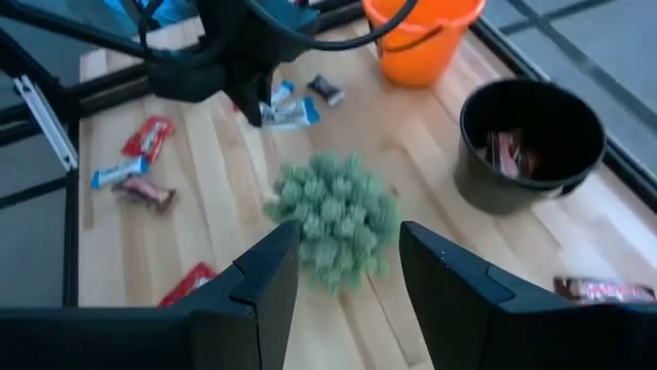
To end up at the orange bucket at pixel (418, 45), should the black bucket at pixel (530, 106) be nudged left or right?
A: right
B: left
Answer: B
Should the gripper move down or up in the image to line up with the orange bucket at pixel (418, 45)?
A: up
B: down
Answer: A
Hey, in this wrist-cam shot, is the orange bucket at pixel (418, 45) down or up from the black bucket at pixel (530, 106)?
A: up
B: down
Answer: A
